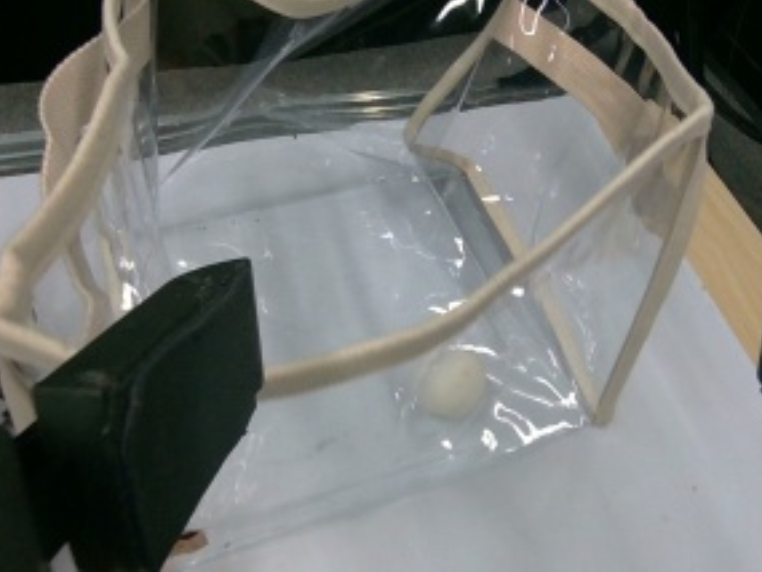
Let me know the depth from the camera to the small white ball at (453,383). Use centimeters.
34.2 cm

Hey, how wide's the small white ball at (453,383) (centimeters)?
3.9 cm

